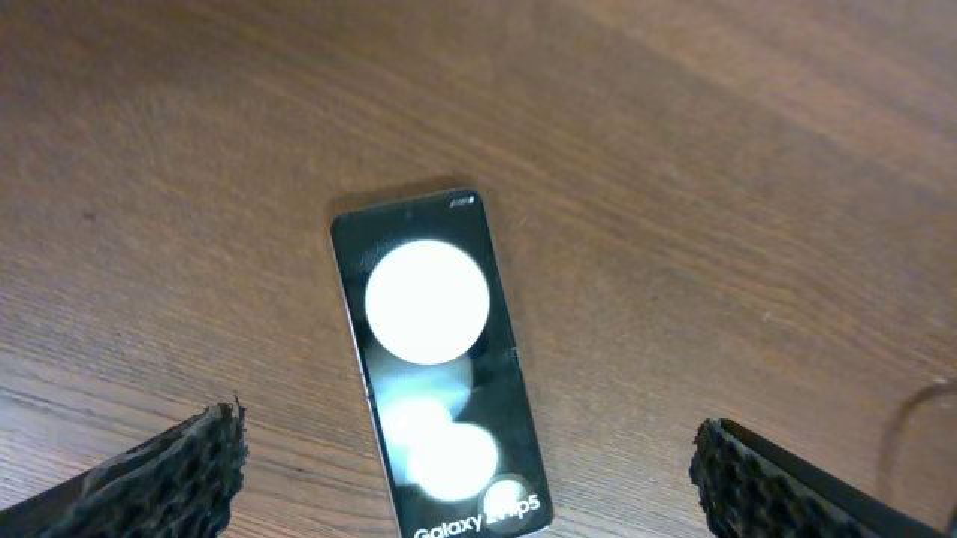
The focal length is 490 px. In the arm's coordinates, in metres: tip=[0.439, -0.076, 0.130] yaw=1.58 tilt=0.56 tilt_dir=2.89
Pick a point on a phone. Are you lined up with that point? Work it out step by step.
Phone: pixel (426, 311)
Going straight down, the gripper lands at: (430, 364)
Gap right in the image ≈ -0.003 m
Gap up in the image ≈ 0.025 m
Image right, in the arm's axes = (cos(yaw), sin(yaw)) = (cos(1.58), sin(1.58)) = (-0.009, 1.000)
Image up, in the arm's axes = (-sin(yaw), cos(yaw)) = (-1.000, -0.009)
Move = gap right * image right + gap up * image up = -0.003 * (-0.009, 1.000) + 0.025 * (-1.000, -0.009) = (-0.025, -0.003) m
Target = tip + move = (0.439, -0.076) + (-0.025, -0.003) = (0.414, -0.079) m
Length of the move = sqrt((-0.025)^2 + (-0.003)^2) = 0.025 m
Lined up (within 0.02 m)? 0.025 >= 0.02, so no
